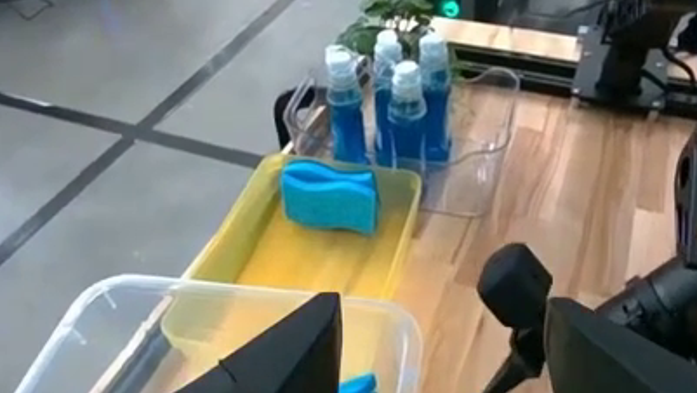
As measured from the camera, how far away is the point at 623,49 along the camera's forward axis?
0.726 metres

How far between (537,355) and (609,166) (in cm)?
42.1

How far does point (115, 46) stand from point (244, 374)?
3.110 metres

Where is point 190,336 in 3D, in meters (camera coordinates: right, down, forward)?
(-0.133, 0.119, 0.486)

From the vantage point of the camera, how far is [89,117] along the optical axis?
2.447m

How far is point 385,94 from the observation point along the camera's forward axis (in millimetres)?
629

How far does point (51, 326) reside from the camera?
166.7 centimetres

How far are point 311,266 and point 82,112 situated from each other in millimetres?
2188

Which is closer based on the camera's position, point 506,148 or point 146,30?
point 506,148

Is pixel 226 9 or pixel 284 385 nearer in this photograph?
pixel 284 385

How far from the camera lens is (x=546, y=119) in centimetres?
77.4

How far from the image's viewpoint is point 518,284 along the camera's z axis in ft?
1.123

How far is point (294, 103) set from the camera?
0.731 metres

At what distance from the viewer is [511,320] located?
0.347m

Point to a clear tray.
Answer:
[482, 131]

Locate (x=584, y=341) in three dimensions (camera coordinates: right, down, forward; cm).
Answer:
(3.7, 2.3, 8.4)

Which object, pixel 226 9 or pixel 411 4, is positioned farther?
pixel 226 9

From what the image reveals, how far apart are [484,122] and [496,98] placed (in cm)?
6.3
